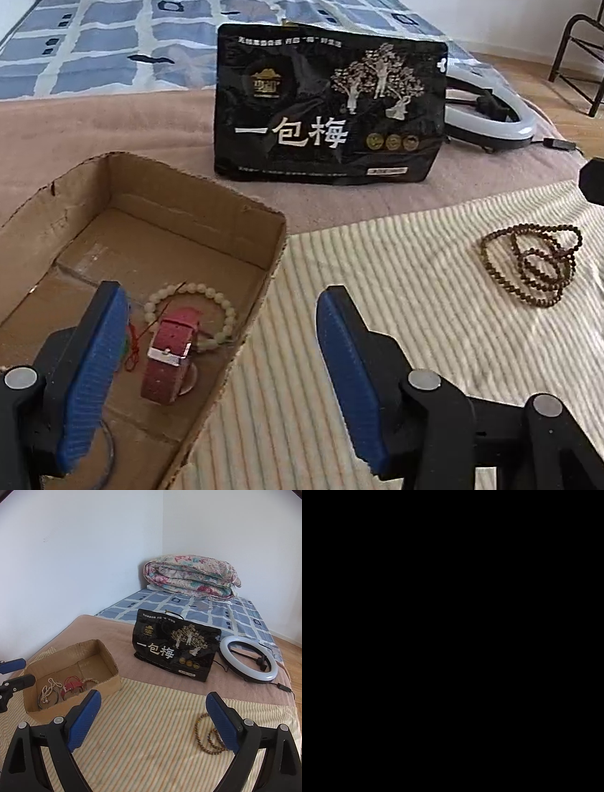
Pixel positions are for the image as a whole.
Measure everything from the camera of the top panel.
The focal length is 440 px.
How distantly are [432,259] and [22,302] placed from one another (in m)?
0.344

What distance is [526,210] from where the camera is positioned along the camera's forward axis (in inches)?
18.47

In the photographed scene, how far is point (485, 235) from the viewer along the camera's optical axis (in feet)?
1.405

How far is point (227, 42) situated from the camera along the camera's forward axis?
1.190 ft

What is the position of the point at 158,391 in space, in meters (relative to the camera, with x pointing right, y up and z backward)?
(-0.076, -0.084, -0.229)

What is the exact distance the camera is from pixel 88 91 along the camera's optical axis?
528 millimetres

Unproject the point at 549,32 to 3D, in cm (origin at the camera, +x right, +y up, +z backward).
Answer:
(136.8, 103.4, -187.8)

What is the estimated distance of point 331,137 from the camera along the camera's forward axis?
42.6 centimetres

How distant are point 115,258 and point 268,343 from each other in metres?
0.136

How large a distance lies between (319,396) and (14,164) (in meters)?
0.373

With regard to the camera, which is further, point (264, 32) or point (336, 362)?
point (264, 32)

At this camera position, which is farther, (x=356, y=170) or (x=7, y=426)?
(x=356, y=170)

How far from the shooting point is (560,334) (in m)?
0.353

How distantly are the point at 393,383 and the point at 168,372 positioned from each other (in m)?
0.174

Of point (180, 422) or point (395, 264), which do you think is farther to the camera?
point (395, 264)

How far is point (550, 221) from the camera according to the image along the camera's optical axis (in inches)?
18.28

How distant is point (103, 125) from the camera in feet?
1.502
